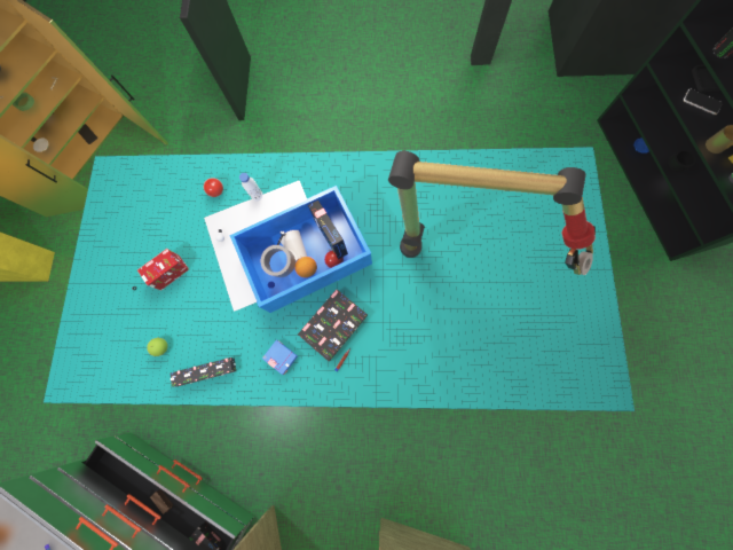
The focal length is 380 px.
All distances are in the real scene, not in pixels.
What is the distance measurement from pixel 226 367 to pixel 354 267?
513 mm

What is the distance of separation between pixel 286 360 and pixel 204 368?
0.261 metres

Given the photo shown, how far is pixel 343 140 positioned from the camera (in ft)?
7.353

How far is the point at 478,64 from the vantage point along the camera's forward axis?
231.9 centimetres

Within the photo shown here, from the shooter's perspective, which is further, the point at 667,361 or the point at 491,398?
the point at 667,361

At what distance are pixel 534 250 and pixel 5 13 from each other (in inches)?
98.38

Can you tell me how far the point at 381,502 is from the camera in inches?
69.15

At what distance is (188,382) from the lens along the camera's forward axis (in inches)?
47.22

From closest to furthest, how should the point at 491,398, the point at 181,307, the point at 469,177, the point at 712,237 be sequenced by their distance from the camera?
the point at 469,177
the point at 491,398
the point at 181,307
the point at 712,237

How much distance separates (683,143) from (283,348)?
213.8 centimetres

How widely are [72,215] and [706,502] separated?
350.8cm

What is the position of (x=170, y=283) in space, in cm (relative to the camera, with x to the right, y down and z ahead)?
(-67.9, 3.0, 132.1)

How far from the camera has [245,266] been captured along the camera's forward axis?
1.198 meters

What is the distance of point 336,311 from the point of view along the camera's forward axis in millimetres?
1242

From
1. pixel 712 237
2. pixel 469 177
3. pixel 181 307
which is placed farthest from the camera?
pixel 712 237

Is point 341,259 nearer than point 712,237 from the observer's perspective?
Yes

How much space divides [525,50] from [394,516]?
267.3 centimetres

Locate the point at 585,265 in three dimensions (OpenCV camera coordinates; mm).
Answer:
(598, -27, 1041)

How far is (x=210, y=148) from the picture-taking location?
2271mm

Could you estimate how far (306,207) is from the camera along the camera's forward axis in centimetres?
127.2

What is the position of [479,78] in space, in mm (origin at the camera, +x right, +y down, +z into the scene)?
(680, -1183, 2303)

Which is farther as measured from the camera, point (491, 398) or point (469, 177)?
point (491, 398)

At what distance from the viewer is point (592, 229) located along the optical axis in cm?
92.3
